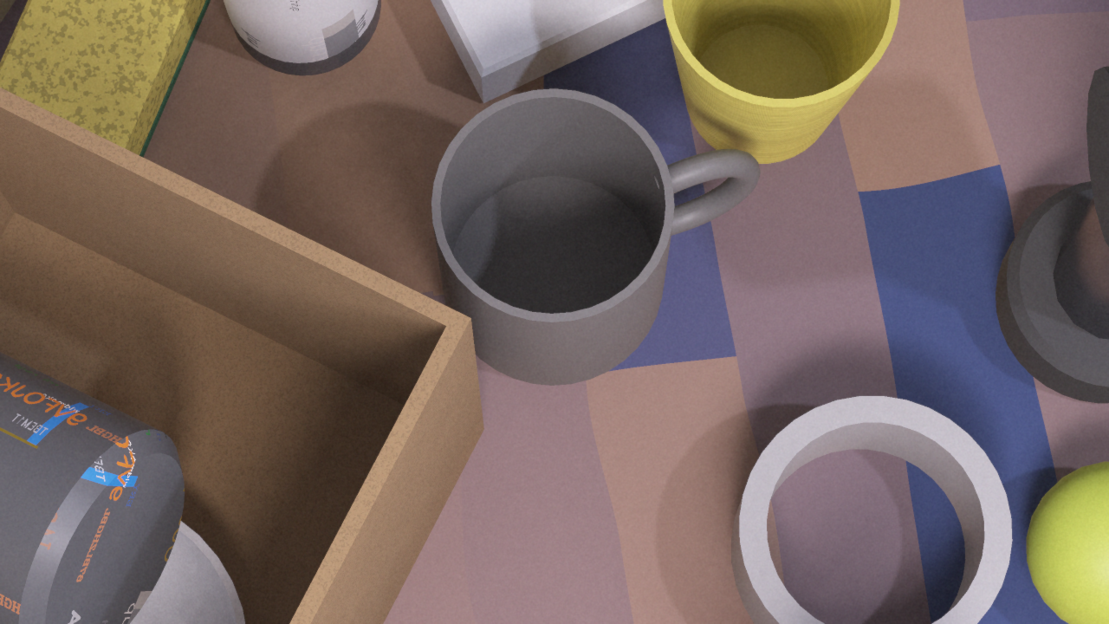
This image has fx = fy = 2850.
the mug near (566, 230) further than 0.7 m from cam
Yes
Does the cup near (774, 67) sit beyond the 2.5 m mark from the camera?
No
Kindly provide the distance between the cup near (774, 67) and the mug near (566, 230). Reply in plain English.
Somewhere around 0.102 m.
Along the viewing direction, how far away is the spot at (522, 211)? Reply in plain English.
Looks like 1.065 m.
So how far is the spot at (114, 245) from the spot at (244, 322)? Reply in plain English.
roughly 0.056 m
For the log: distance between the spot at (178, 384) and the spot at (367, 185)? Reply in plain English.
My estimate is 0.103 m.
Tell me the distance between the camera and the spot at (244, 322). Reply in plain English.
Estimated at 1.049 m.
